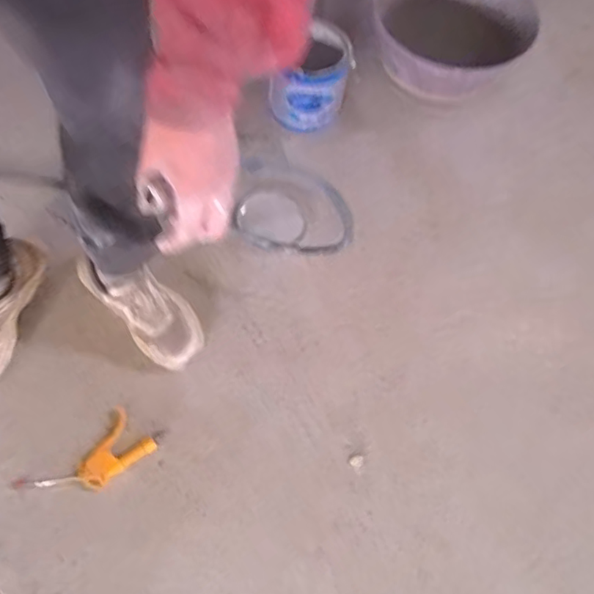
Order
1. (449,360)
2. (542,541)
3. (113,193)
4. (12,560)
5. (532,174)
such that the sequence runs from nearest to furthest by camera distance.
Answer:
(113,193)
(12,560)
(542,541)
(449,360)
(532,174)

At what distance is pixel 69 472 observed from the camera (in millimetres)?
907

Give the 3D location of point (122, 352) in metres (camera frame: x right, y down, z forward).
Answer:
(-0.309, 0.097, 0.995)

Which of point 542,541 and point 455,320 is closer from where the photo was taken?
point 542,541

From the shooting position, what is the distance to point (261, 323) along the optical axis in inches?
41.67

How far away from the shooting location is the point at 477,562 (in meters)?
0.93

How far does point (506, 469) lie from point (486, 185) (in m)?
0.55

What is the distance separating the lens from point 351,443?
984mm

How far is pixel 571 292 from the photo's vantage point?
3.758ft

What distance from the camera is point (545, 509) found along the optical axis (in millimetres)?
983

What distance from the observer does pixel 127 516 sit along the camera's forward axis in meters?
0.90

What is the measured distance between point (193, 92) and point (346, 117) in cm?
88.0

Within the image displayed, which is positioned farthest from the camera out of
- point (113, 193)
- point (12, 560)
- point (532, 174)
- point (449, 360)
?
point (532, 174)

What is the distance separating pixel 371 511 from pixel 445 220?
56.6 centimetres

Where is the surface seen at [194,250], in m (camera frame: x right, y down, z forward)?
(-0.194, -0.089, 1.064)

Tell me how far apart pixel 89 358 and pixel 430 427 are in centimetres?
60.5

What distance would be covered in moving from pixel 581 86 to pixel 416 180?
56.1 cm

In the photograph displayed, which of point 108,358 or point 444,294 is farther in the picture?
point 444,294

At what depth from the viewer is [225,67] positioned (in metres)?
0.40

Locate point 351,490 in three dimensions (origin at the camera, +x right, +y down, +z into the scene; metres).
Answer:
(0.086, 0.314, 0.956)

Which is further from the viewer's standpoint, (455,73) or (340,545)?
(455,73)

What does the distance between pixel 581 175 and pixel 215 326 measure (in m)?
0.84

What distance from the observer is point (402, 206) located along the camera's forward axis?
116.1 centimetres
